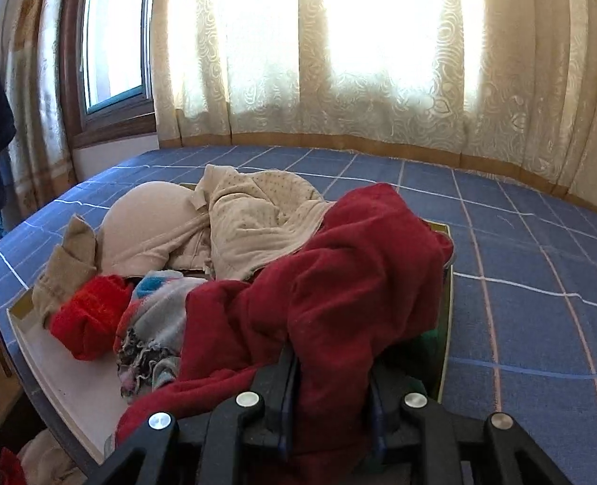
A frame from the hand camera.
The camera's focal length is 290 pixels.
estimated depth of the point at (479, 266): 8.9 inches
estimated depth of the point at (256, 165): 19.3 inches
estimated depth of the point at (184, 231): 8.6 inches
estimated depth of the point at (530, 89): 12.3 inches
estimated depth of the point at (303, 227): 8.2 inches
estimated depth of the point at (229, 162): 20.7 inches
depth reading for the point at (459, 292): 7.8 inches
